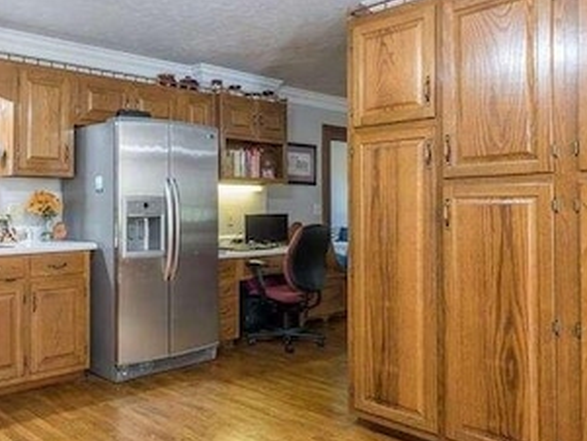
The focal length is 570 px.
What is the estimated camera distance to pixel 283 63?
5180mm

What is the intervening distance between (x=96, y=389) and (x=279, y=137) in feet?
9.92

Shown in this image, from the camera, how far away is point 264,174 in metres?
5.56

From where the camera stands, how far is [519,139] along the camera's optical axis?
2.58 meters

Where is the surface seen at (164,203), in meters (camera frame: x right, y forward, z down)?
(-0.94, 3.98, -0.12)

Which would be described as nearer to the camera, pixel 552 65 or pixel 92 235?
pixel 552 65

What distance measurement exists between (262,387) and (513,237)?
190cm

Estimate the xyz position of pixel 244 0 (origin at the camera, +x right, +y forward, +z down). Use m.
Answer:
(-0.33, 3.66, -1.42)

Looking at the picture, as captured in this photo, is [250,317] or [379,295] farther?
[250,317]

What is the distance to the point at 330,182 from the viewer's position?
669 cm

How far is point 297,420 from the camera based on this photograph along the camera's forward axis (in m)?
3.18

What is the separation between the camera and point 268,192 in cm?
596

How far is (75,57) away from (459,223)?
10.3 feet

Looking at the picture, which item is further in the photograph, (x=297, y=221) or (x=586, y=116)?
(x=297, y=221)

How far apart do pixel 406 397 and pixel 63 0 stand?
3.01 m

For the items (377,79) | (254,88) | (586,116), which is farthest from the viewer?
(254,88)

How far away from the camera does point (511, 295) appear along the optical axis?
2.60 metres

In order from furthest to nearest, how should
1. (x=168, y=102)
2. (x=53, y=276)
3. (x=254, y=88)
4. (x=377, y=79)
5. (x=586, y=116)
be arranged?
1. (x=254, y=88)
2. (x=168, y=102)
3. (x=53, y=276)
4. (x=377, y=79)
5. (x=586, y=116)

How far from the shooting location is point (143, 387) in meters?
3.65

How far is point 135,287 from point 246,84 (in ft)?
8.36

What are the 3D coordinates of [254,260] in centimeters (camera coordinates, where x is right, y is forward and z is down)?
(-36, 486, 34)

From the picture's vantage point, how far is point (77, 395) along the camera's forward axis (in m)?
3.44

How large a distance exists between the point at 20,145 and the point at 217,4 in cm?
164
